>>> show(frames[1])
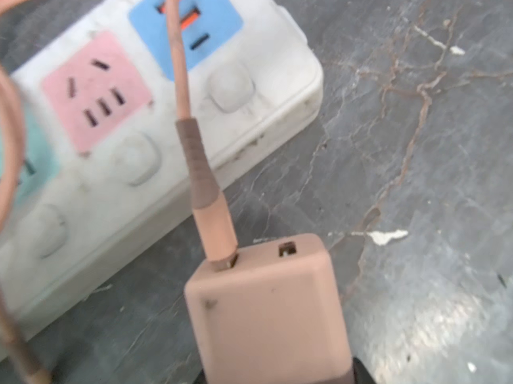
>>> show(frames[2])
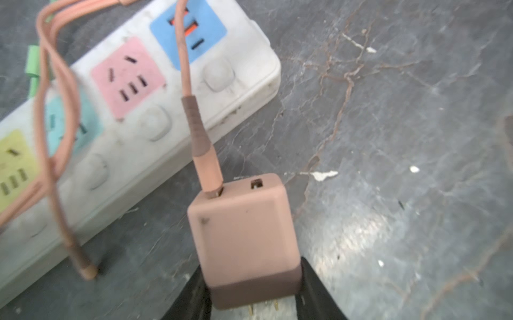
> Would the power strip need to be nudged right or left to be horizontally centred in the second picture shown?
Right.
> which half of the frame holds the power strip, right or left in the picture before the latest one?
Left.
